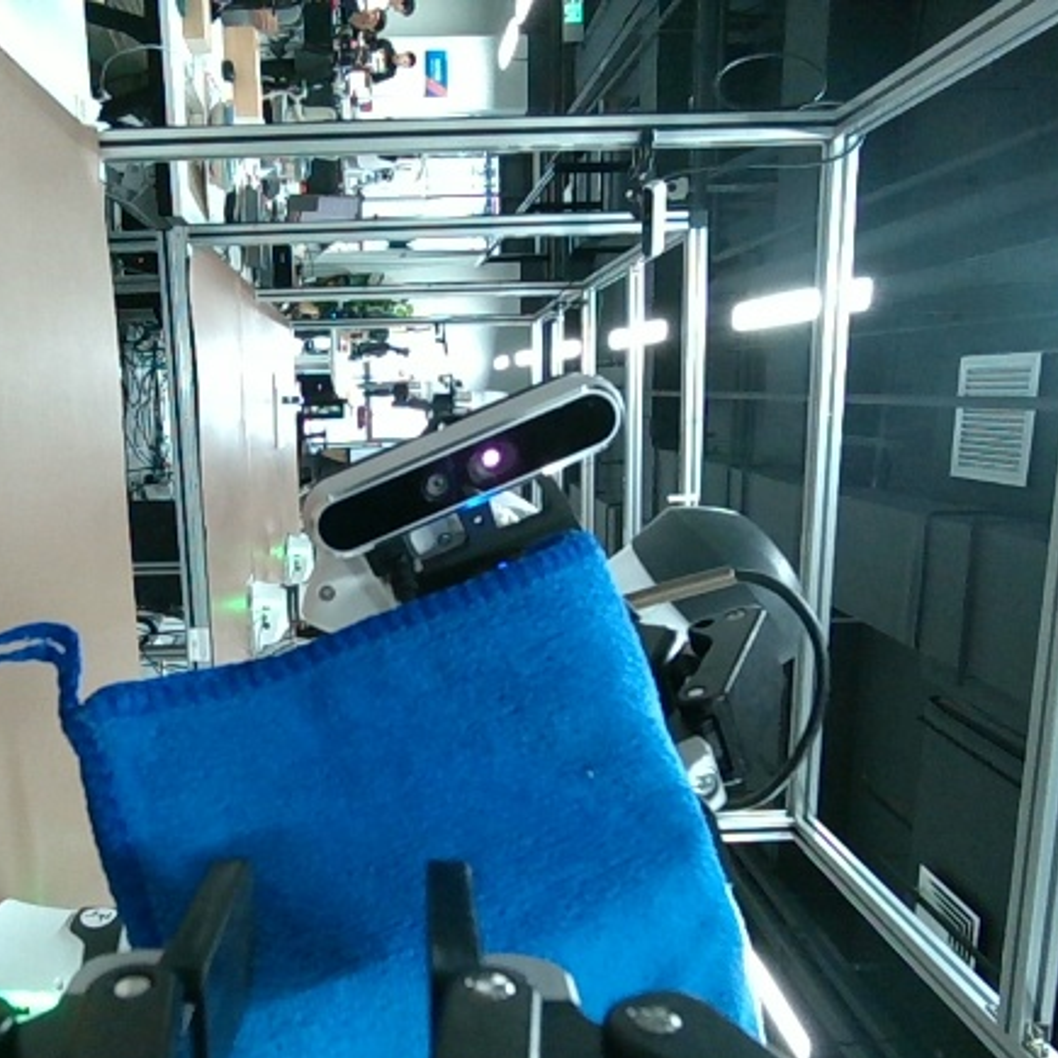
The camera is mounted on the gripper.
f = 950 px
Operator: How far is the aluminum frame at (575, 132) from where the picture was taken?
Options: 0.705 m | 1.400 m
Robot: 1.400 m
